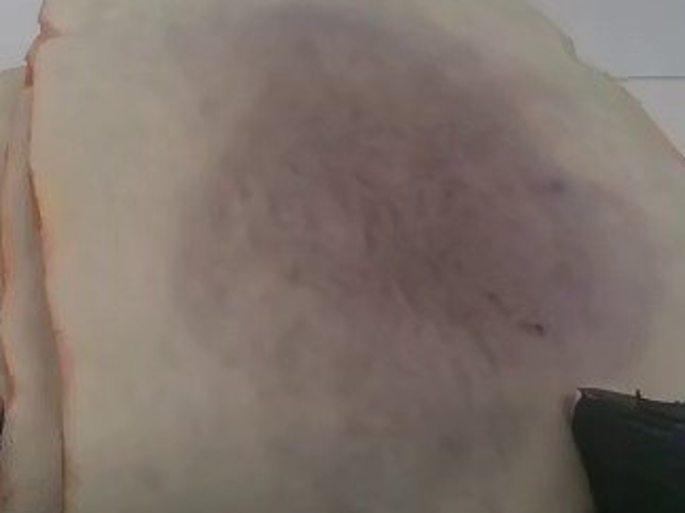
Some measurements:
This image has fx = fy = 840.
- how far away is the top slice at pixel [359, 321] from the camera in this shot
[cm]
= 10.4
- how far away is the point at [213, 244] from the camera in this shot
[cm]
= 10.3
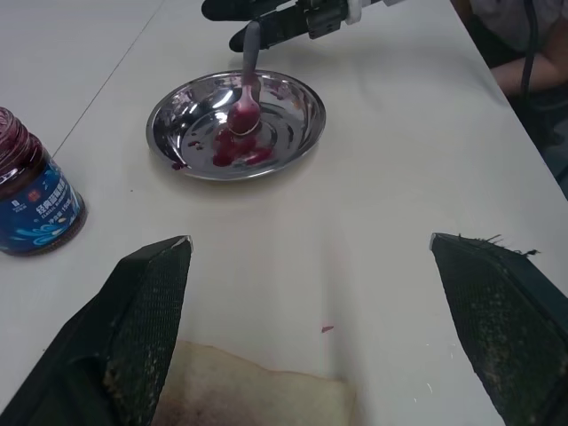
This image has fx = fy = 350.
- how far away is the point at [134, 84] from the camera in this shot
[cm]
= 35.3
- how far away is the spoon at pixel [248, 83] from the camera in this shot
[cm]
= 29.9
